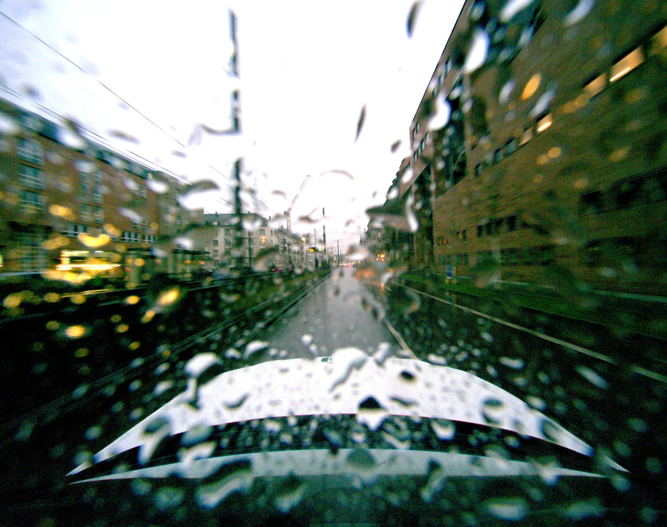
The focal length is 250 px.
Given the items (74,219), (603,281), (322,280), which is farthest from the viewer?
(74,219)

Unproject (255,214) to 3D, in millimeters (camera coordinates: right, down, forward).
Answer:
(-3232, -1834, 9760)

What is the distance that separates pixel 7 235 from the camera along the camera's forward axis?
2540 centimetres

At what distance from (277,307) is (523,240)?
13.7 meters

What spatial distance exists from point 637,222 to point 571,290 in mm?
3568

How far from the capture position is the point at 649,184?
7.90m

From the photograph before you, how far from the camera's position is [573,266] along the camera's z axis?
422 inches

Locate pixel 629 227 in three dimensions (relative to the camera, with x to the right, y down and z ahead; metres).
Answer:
(9.94, -1.16, 8.53)

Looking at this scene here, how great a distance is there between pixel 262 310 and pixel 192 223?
57.0m

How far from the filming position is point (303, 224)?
2184cm

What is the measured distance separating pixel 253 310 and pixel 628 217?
41.7 ft

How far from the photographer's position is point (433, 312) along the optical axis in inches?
311

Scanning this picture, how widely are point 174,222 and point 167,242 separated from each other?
430 cm

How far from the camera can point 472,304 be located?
1996 centimetres

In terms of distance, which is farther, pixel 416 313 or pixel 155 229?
pixel 155 229

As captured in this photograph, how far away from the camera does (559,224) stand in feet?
37.3

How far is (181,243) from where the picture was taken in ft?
167

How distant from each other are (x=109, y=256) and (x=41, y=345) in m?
45.5

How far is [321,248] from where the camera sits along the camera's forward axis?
100ft

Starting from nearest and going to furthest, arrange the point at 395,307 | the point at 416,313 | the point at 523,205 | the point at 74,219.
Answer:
the point at 416,313
the point at 395,307
the point at 523,205
the point at 74,219

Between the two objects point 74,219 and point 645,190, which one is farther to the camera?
point 74,219

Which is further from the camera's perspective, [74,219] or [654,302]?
[74,219]

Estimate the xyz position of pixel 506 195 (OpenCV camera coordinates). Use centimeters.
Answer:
(1018, -397, 1507)
